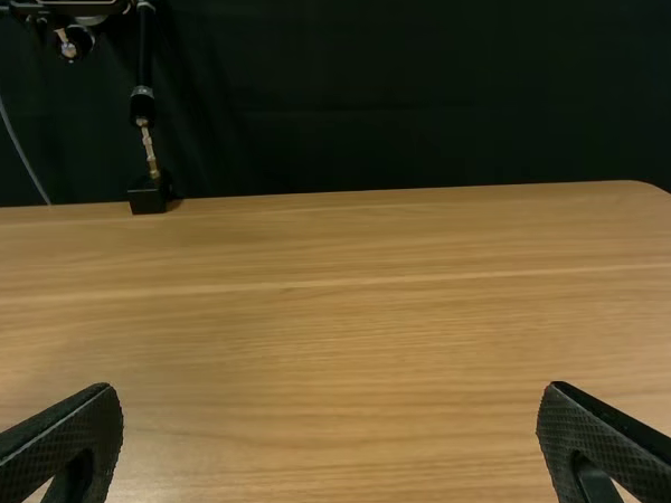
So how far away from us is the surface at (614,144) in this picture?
About 73.6 cm
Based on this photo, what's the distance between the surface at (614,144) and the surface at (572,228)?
About 33.5 cm
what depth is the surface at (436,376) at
About 31.9 cm
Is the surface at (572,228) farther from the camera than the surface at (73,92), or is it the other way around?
The surface at (73,92)
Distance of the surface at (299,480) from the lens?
About 25.1 cm
